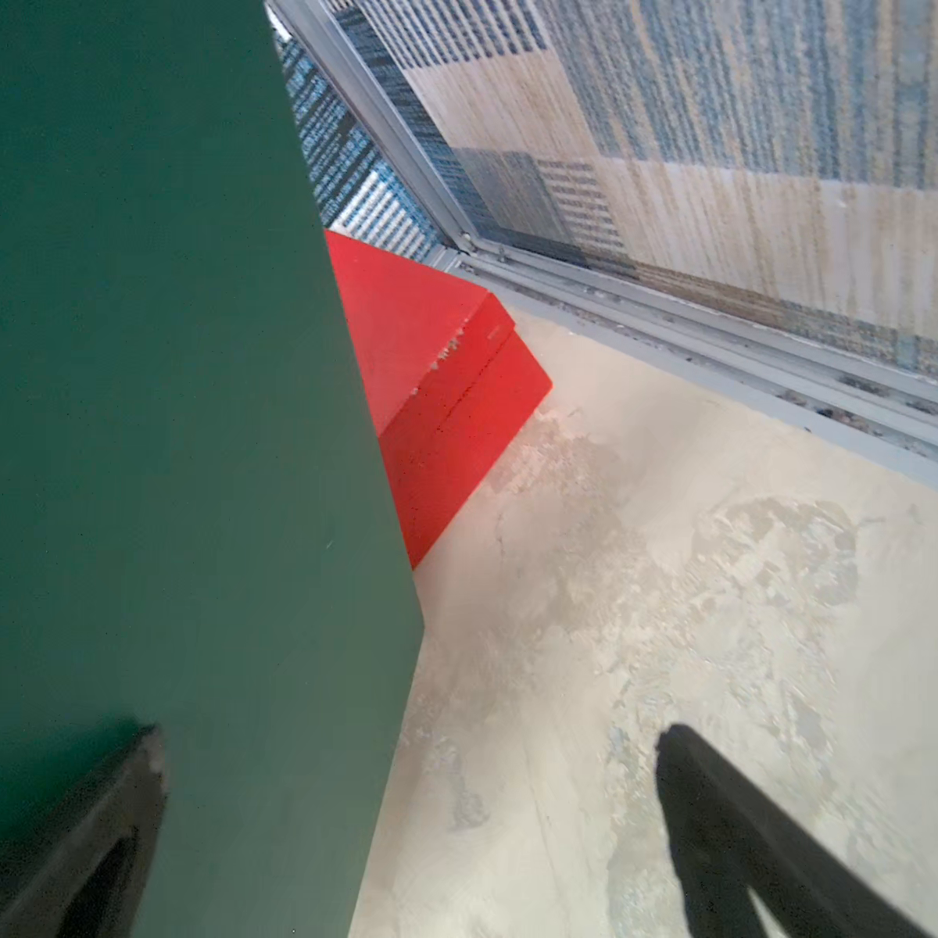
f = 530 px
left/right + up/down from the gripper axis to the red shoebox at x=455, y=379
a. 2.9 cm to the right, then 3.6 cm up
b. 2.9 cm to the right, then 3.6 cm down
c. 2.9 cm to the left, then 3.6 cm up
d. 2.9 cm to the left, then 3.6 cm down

b.

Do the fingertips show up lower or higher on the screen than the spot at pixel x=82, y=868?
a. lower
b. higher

b.

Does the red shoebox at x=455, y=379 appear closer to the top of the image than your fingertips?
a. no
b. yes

b.

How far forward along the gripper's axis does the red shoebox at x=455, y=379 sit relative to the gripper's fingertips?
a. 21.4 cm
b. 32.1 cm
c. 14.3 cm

b.

